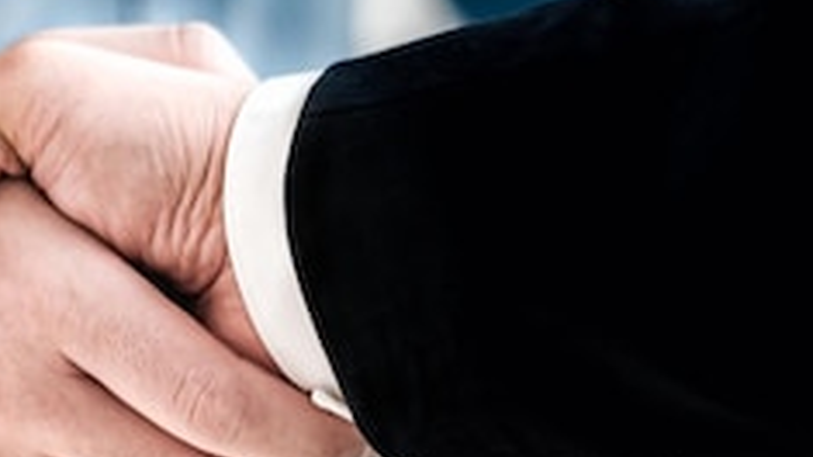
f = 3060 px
camera to the shirt cuff near (275, 233) distance pls
Answer in cm. -> Approx. 70.8 cm.
